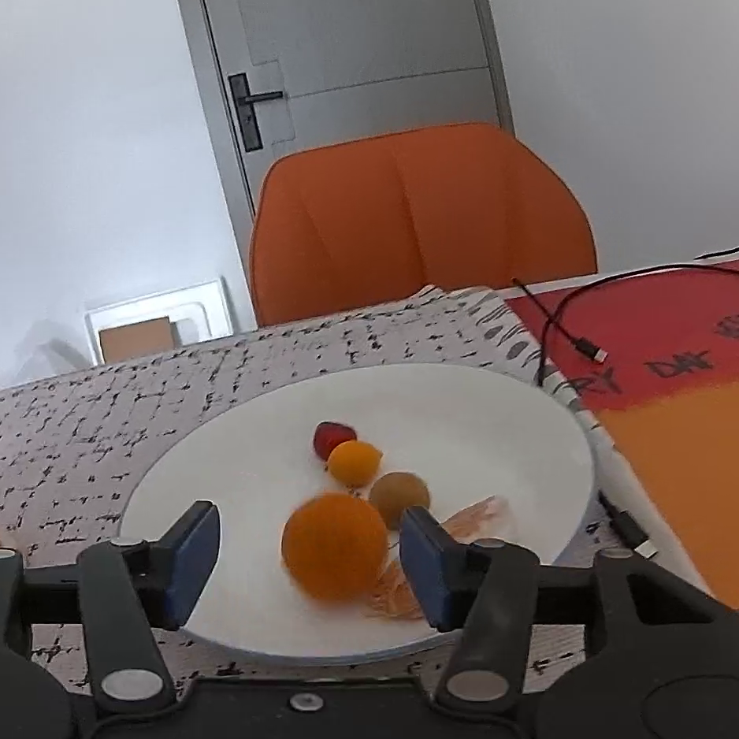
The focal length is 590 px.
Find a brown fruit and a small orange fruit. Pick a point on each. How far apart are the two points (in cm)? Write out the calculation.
Brown fruit: at (392, 493), depth ≈ 24.6 cm
Small orange fruit: at (336, 536), depth ≈ 21.2 cm
Gap in the image plane ≈ 2.7 cm
Depth gap = 24.6 - 21.2 = 3.4 cm
Total distance = √(gap in the image plane² + depth gap²) = √(2.7² + 3.4²) = 4.3 cm
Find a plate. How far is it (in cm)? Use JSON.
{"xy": [476, 432], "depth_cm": 28.4}
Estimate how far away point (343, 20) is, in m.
1.467
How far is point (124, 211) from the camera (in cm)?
168.2
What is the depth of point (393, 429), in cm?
31.3
